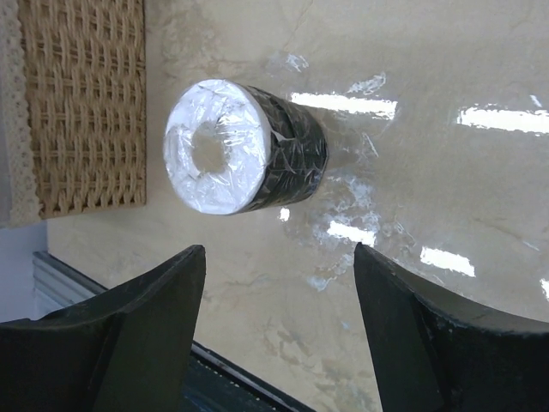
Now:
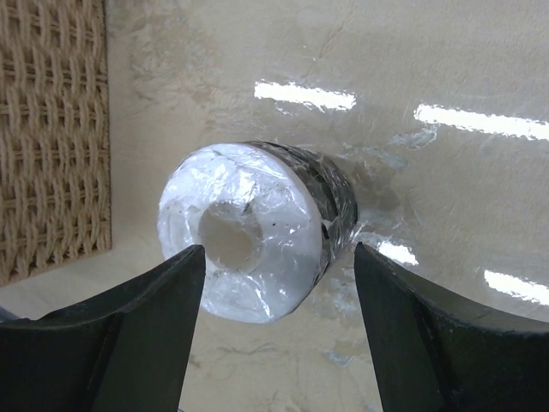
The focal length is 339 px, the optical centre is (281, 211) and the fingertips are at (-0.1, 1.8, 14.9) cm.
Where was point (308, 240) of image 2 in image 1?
[258, 142]
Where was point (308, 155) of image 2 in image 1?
[276, 95]
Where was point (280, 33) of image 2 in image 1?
[267, 13]
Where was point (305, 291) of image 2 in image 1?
[259, 184]
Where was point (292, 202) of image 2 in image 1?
[248, 115]
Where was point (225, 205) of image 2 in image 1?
[205, 123]
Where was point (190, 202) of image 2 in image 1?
[184, 124]
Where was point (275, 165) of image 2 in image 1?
[237, 90]
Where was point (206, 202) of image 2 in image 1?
[193, 123]
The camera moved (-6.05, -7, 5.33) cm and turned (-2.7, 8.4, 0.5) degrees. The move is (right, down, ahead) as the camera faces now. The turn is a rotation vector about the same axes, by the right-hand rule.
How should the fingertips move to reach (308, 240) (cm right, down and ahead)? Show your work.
Same point in image 1: (258, 142)
Lens distortion: small
Without the rotation = (258, 142) rotated by (2.7, -8.4, -0.5) degrees = (206, 124)
Disparity in y = 124 - 240 = -116 px
Pixels from centre = 124 - 211 = -87 px
Depth = (focal length * move down - pixels from centre * move ahead) / disparity = (339 * (-7) - (-87) * 5.33) / (-116) = (-2373 - (-463.71)) / (-116) = -1909.29 / (-116) = 16.5 cm
Right of the camera = (x - centre x) * depth / focal length = (308 - 281) * 16.5 / 339 = 1.3 cm
Down from the camera = (y - centre y) * depth / focal length = (240 - 211) * 16.5 / 339 = 1.4 cm
Offset = (right, down, depth) - fingertips = (1.3, 1.4, 16.5) - (-0.1, 1.8, 14.9) = (1.4, -0.4, 1.6) cm
Between the fingers? maybe
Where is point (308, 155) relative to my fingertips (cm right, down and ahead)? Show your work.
Same point in image 1: (276, 95)
Lens distortion: small
Without the rotation = (276, 95) rotated by (2.7, -8.4, -0.5) degrees = (224, 75)
Disparity in x = 224 - 308 = -84 px
Pixels from centre = 224 - 281 = -57 px
Depth = (focal length * move right - pixels from centre * move ahead) / disparity = (339 * (-6.05) - (-57) * 5.33) / (-84) = (-2050.95 - (-303.81)) / (-84) = -1747.14 / (-84) = 20.8 cm
Right of the camera = (x - centre x) * depth / focal length = (308 - 281) * 20.8 / 339 = 1.7 cm
Down from the camera = (y - centre y) * depth / focal length = (155 - 211) * 20.8 / 339 = -3.4 cm
Offset = (right, down, depth) - fingertips = (1.7, -3.4, 20.8) - (-0.1, 1.8, 14.9) = (1.8, -5.2, 5.9) cm
Between the fingers? no
